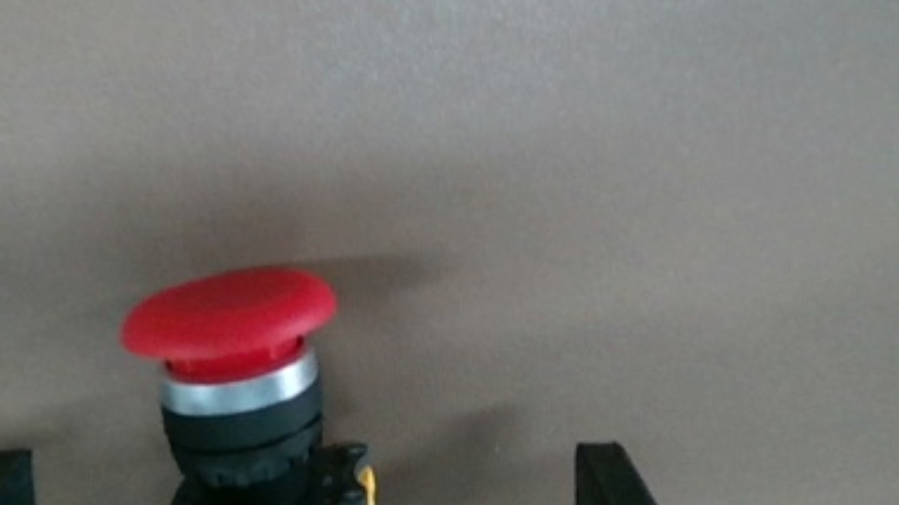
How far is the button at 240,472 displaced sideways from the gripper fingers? 1.2 cm left
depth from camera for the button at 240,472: 16.5 cm
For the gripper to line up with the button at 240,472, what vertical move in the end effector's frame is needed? 0.2 cm down
